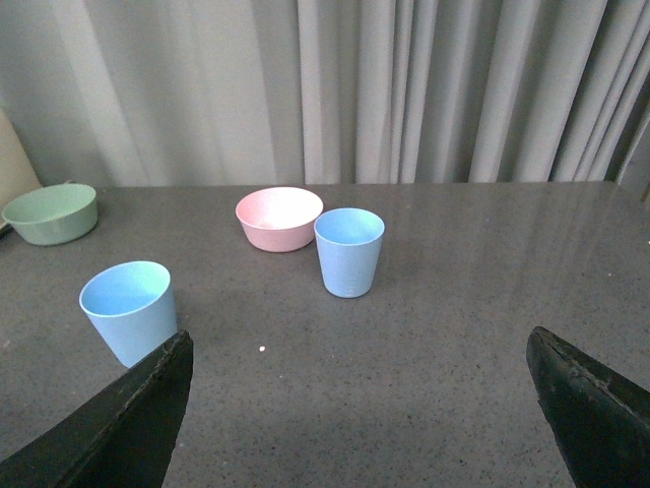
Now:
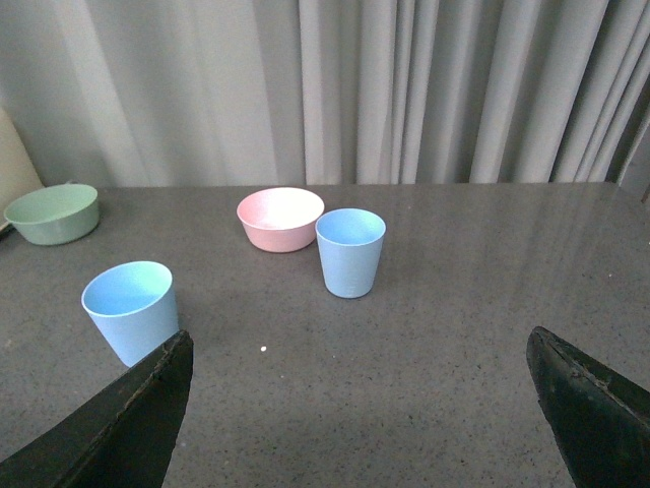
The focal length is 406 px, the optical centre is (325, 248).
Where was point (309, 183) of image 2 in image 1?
[308, 183]
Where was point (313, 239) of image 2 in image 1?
[312, 239]
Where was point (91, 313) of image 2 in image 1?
[89, 313]
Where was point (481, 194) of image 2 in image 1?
[481, 194]
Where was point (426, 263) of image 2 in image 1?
[425, 263]
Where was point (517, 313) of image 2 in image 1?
[516, 313]
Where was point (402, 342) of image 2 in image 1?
[401, 341]
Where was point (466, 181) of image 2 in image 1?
[465, 180]
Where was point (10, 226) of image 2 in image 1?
[8, 226]
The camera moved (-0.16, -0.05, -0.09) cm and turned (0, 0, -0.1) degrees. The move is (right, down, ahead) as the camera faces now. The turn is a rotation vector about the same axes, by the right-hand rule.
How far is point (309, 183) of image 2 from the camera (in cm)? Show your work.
Same point in image 1: (308, 183)
Lens distortion: small
Corrected for the turn = (308, 183) rotated by (0, 0, 0.1) degrees = (308, 183)
Parallax in x = 308 - 309 = -1 px, too small to triangulate
Estimated depth ≈ 73.0 cm
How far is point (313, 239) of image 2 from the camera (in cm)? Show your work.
Same point in image 1: (312, 239)
Lens distortion: small
Corrected for the turn = (312, 239) rotated by (0, 0, 0.1) degrees = (312, 239)
Parallax in x = 312 - 313 = -1 px, too small to triangulate
Estimated depth ≈ 55.5 cm
